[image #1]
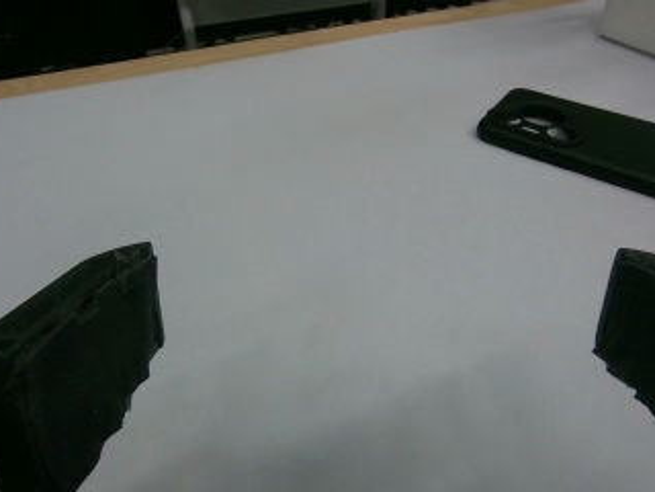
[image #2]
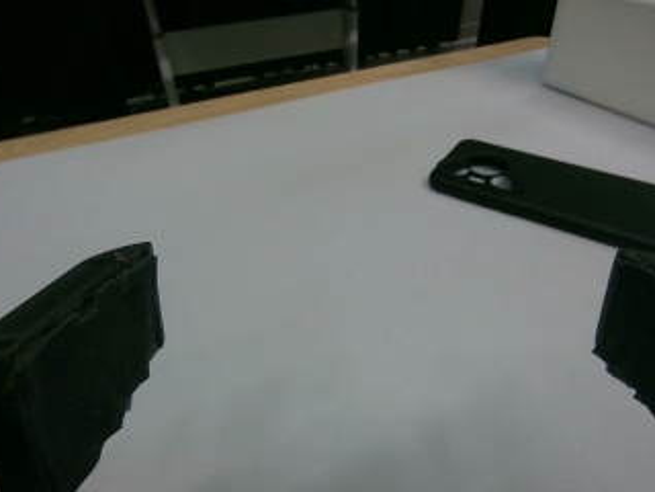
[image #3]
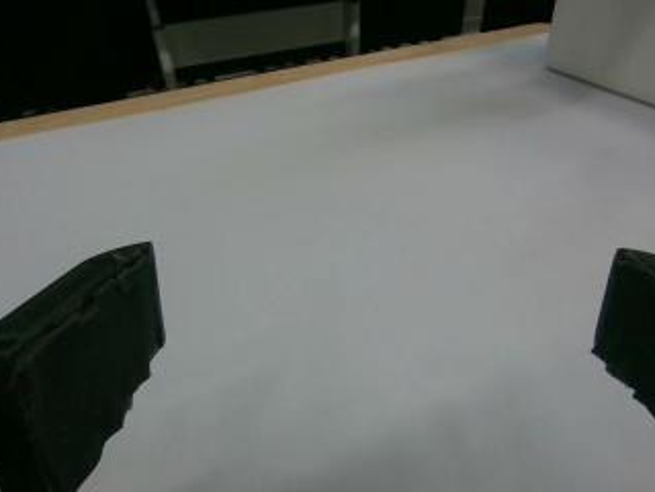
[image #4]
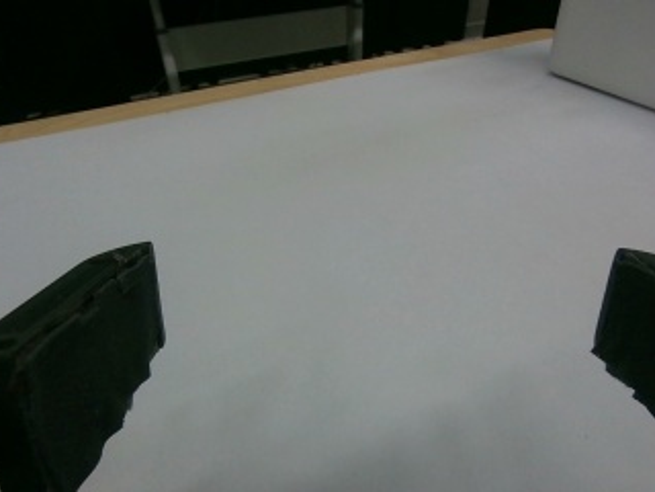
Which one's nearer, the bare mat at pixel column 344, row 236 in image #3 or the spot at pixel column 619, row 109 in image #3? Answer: the bare mat at pixel column 344, row 236 in image #3
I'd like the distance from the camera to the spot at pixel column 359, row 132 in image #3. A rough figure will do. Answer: about 36 cm
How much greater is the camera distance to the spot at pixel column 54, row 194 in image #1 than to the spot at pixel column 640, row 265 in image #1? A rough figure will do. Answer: about 18 cm
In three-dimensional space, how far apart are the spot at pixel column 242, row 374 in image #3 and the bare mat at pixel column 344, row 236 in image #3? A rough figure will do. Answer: about 10 cm
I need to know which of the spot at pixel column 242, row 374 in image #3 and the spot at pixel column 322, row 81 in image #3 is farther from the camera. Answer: the spot at pixel column 322, row 81 in image #3
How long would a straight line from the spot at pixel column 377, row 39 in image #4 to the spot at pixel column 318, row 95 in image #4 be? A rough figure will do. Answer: about 217 cm
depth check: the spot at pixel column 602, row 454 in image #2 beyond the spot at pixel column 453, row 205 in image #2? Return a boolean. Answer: false
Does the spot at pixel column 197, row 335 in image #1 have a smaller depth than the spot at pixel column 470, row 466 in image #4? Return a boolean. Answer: false
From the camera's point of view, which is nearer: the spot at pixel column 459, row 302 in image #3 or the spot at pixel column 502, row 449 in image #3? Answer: the spot at pixel column 502, row 449 in image #3
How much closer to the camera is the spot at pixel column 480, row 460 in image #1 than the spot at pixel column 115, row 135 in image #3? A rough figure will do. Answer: 22 cm
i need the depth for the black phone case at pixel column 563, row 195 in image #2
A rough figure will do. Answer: about 29 cm
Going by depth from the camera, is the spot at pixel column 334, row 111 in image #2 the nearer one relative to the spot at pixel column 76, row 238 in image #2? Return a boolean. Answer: false
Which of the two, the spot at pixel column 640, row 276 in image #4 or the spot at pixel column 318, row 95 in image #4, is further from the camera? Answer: the spot at pixel column 318, row 95 in image #4
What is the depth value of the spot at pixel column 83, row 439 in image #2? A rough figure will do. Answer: about 7 cm
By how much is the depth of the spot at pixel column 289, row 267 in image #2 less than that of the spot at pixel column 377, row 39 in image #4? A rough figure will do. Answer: 210 cm
